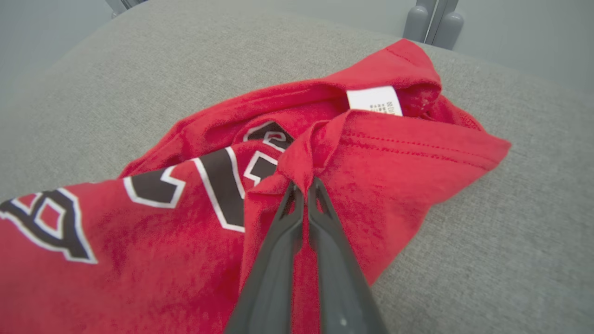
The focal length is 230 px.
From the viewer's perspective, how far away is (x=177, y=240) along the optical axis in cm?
10.9

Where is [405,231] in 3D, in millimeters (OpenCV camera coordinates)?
(55, 33, 117)

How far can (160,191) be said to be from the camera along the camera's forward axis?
100 mm

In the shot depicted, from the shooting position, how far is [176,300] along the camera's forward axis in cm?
11.0

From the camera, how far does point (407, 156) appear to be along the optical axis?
11.7 cm

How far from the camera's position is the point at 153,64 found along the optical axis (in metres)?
0.26

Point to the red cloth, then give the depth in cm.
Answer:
(394, 153), 11.8 cm

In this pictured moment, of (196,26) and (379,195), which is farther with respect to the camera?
(196,26)

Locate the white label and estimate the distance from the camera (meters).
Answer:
[375,100], 0.120 meters

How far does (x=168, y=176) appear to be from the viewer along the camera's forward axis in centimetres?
10.1

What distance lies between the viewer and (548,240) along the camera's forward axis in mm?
117

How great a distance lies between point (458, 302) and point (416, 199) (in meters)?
0.06

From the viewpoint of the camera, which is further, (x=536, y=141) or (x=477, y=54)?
(x=477, y=54)

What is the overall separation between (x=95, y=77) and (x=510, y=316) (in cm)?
42.7

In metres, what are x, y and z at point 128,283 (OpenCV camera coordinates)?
(-0.079, 0.055, 0.105)

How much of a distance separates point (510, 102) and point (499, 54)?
38.2 cm

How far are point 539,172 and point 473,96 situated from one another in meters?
0.07

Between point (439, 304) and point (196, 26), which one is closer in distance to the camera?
point (439, 304)

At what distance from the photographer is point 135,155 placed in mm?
192
